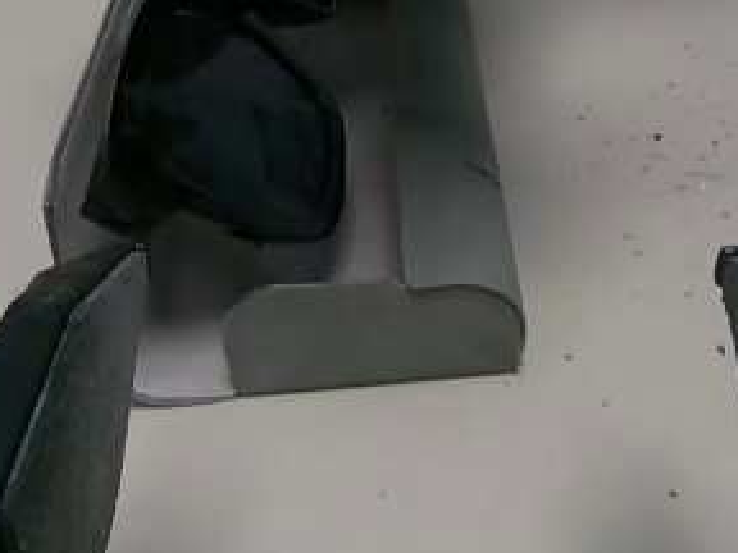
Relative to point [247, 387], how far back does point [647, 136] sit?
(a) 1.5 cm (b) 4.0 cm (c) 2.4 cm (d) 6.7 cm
b
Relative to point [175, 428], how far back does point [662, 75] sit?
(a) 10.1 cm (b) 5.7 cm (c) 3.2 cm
b
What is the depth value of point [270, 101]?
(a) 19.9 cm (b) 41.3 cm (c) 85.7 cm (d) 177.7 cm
a
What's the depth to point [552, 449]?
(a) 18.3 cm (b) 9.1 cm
a
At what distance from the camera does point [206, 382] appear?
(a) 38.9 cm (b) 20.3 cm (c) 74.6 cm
b
